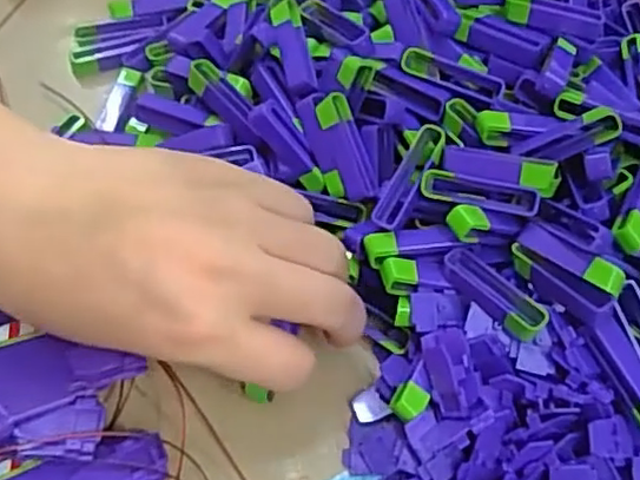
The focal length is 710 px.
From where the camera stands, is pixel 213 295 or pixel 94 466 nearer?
pixel 213 295

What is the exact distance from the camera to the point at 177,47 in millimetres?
353

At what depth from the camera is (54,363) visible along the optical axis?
0.897 ft

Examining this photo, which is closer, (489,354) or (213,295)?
(213,295)

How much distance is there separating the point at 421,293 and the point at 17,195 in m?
0.144

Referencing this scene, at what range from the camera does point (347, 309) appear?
0.835 ft

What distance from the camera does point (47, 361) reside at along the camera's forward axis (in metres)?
0.273

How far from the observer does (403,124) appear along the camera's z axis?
30.6 cm

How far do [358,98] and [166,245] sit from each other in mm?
117

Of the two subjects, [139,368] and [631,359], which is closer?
[631,359]

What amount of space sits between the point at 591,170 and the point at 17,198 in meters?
0.197

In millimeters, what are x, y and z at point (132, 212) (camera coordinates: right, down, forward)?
(-58, -9, 235)

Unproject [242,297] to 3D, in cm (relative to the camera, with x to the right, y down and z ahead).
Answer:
(-2.4, 1.8, 23.7)

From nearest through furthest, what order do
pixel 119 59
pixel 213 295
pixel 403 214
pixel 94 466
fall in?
pixel 213 295 < pixel 94 466 < pixel 403 214 < pixel 119 59

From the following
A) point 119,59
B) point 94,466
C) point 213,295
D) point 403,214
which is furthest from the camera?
point 119,59

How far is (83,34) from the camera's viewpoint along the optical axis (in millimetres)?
391

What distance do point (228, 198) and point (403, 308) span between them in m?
0.083

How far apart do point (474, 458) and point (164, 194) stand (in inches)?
5.68

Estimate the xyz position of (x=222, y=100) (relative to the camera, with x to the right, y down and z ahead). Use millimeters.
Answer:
(-43, -63, 325)

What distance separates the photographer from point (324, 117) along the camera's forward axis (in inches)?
11.98

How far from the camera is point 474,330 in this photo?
271 mm

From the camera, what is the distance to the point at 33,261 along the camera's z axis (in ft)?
0.764
